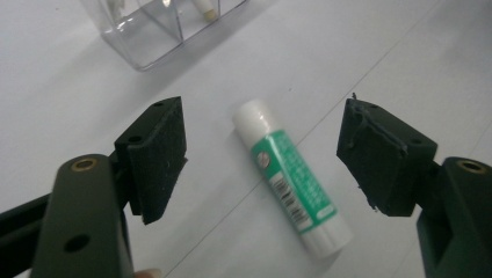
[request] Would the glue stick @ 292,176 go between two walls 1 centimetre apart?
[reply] No.
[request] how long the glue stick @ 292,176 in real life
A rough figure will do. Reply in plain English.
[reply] Maybe 10 centimetres.
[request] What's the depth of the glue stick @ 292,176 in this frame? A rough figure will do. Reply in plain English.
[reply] It's 14 centimetres away.
